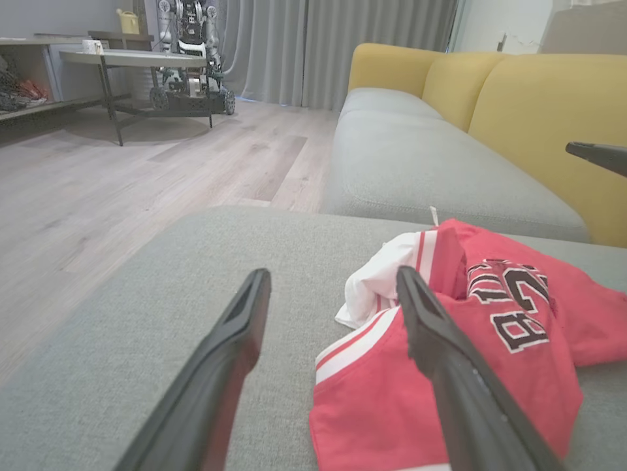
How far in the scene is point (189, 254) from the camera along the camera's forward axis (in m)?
0.37

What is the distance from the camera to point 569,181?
73.6cm

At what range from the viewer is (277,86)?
132.58 inches

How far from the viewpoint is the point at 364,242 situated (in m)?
0.40

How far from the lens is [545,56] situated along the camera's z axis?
1.00 m

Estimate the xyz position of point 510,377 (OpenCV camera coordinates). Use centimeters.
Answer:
(10.9, 7.9, 17.2)

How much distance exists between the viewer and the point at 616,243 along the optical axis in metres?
0.60

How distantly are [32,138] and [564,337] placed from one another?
242.0cm

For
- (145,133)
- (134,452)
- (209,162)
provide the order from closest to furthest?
(134,452) → (209,162) → (145,133)

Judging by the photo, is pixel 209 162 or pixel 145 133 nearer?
pixel 209 162

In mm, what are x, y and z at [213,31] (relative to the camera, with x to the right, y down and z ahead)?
(-781, -1582, 2431)

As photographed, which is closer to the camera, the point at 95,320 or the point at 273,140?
the point at 95,320

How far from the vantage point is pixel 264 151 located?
1.90 meters

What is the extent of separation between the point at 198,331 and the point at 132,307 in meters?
0.08

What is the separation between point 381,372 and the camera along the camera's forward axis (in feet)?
0.65

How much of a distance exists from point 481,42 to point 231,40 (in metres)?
2.38

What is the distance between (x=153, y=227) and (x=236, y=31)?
9.534 ft

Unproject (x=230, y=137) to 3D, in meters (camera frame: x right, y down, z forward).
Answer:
(-0.543, -0.638, 2.094)

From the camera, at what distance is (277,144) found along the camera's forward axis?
2048 millimetres

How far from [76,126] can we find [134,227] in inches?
56.50

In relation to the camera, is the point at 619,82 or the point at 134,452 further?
the point at 619,82

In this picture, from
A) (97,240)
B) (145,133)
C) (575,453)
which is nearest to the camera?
(575,453)

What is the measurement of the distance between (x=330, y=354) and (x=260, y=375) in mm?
55
